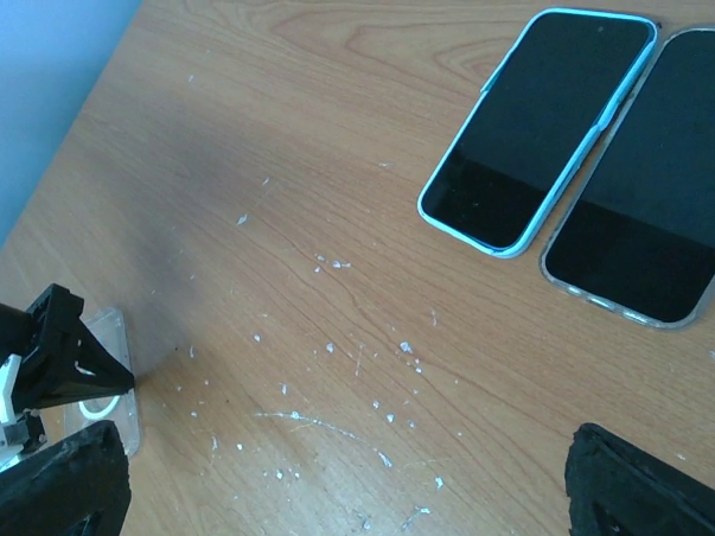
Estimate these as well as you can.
To slide the phone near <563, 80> toward the centre of the photo, which side of it should I push, left or right?
right

Dragging the case near <639, 64> to the right in the image: toward the centre or away from the centre?
away from the centre

Is 'go left' good advice for getting the gripper to the phone, judging by the camera view?
no

Which way should the camera turn, right or left, for the case near <639, 64> to still be visible after whatever is at the centre of the current view has left the frame?
right

